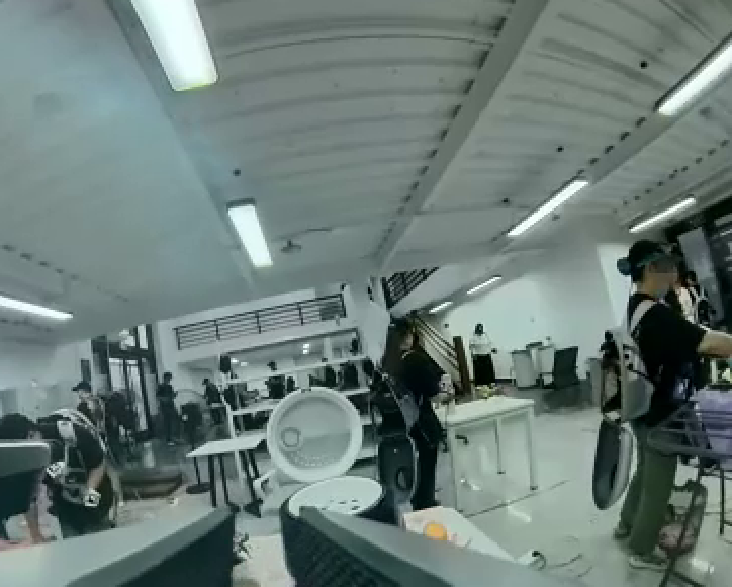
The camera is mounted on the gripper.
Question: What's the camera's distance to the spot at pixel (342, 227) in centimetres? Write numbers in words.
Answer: three hundred ten centimetres

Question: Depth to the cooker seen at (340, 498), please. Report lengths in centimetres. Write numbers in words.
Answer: sixty-six centimetres

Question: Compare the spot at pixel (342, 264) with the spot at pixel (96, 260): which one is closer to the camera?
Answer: the spot at pixel (96, 260)

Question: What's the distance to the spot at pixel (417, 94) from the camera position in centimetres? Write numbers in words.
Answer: two hundred one centimetres

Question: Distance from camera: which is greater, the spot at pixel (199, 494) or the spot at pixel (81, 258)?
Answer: the spot at pixel (199, 494)

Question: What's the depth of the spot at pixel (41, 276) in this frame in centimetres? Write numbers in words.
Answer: two hundred five centimetres

